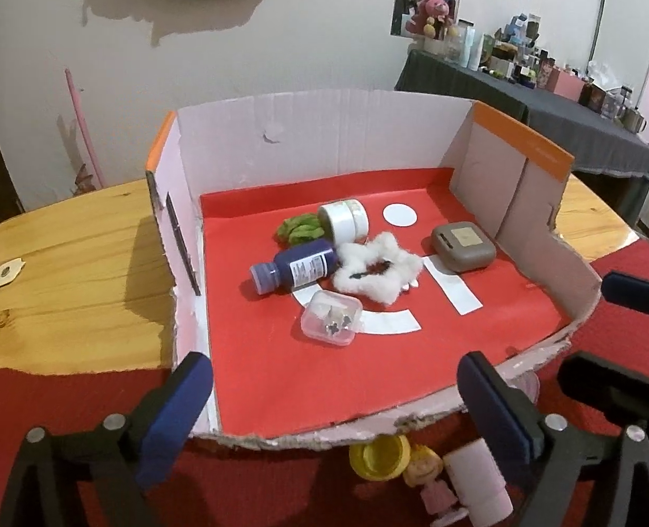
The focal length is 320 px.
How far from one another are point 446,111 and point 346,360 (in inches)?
9.61

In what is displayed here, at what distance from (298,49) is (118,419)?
125.7 cm

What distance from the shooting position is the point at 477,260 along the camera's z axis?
0.240 meters

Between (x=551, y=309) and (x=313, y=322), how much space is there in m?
0.184

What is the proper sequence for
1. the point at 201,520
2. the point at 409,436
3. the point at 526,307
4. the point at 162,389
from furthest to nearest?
1. the point at 526,307
2. the point at 409,436
3. the point at 201,520
4. the point at 162,389

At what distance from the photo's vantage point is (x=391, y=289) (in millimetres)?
214

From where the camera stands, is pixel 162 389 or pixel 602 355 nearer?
pixel 162 389

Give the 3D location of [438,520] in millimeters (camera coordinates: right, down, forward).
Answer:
(55, 128, 115)

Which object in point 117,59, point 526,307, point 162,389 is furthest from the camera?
point 117,59

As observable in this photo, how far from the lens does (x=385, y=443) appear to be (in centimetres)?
14.4

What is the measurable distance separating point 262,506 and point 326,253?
0.165 meters

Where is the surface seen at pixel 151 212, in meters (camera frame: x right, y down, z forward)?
(-0.182, -0.053, 0.303)

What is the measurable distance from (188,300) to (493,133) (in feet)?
0.959

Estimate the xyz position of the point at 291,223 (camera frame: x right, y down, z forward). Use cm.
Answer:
(-2.6, -3.1, 24.8)

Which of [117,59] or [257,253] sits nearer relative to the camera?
[257,253]

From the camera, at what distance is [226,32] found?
2.930ft

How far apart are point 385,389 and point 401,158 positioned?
219mm

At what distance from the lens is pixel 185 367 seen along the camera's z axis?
95 mm

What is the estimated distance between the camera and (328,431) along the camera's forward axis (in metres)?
0.139

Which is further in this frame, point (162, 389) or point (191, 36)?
point (191, 36)

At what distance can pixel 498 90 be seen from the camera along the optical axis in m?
0.702

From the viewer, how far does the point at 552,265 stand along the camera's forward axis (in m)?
0.219

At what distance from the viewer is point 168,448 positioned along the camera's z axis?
0.072 m
